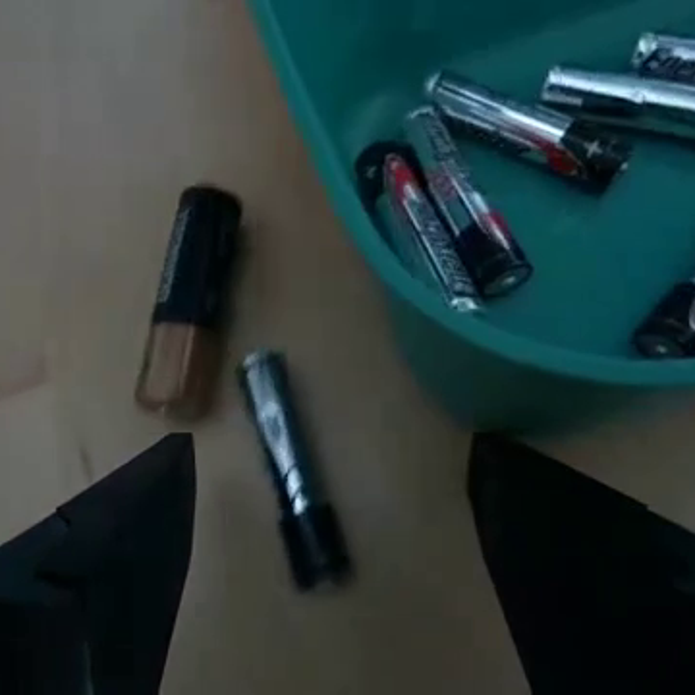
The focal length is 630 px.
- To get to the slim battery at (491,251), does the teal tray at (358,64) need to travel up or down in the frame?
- Down.
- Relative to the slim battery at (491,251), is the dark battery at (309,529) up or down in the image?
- Down.
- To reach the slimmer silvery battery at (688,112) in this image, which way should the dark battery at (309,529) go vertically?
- Up.
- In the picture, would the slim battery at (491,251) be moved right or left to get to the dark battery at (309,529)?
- Left.
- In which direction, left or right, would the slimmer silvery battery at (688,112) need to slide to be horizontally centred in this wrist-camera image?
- Left.
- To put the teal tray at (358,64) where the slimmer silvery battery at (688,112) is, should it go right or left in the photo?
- Right.
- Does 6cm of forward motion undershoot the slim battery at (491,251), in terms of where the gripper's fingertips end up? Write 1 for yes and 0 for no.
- 0
